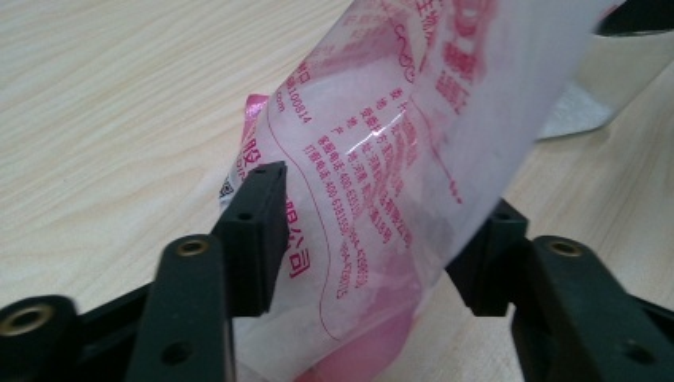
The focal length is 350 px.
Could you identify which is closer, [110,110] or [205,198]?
[205,198]

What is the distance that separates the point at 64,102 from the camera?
0.190 meters

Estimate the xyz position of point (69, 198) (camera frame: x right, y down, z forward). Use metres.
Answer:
(-0.123, 0.003, 0.157)

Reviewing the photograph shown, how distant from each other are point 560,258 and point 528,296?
0.43 inches

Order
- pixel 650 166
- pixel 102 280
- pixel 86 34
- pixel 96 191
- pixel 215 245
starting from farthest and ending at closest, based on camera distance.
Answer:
1. pixel 86 34
2. pixel 650 166
3. pixel 96 191
4. pixel 102 280
5. pixel 215 245

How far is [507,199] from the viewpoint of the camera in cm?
17.0

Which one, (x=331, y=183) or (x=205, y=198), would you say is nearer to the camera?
(x=331, y=183)

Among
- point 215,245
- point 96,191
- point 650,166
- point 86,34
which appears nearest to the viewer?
point 215,245

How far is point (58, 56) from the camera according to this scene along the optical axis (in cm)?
21.2

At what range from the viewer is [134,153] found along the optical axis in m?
0.173

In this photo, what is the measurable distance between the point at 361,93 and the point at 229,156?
0.345 ft

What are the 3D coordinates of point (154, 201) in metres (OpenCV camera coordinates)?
(-0.084, 0.005, 0.159)

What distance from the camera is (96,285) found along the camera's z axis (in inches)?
5.36

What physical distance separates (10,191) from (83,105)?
5.8 cm

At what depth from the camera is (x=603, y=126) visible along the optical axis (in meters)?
0.194

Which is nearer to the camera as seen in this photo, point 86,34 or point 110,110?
point 110,110

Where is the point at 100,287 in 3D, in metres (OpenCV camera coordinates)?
(-0.094, 0.038, 0.136)

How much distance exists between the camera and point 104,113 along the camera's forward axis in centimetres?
18.7

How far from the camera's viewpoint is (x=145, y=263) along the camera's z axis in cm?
14.2

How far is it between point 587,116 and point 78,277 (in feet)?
0.821

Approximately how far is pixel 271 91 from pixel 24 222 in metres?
0.133

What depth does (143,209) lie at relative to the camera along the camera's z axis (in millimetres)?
156
